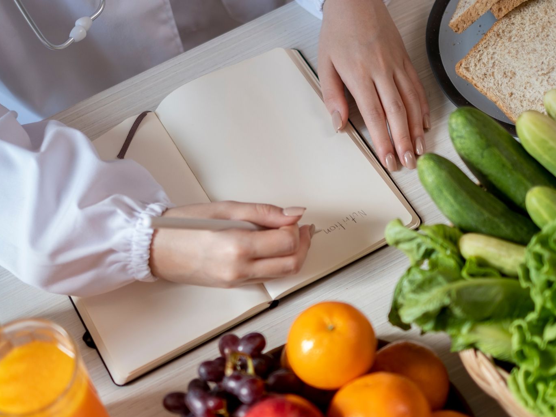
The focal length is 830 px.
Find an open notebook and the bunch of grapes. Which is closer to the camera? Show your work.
Open notebook: pixel (241, 165), depth ≈ 84.8 cm
Bunch of grapes: pixel (219, 408), depth ≈ 59.5 cm
Comparison: 59.5 < 84.8
Closer to the camera: bunch of grapes
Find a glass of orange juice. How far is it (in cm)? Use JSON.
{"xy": [48, 398], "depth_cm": 60.8}
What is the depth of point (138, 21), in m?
1.026
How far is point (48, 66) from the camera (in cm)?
105.6
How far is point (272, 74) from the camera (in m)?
0.910
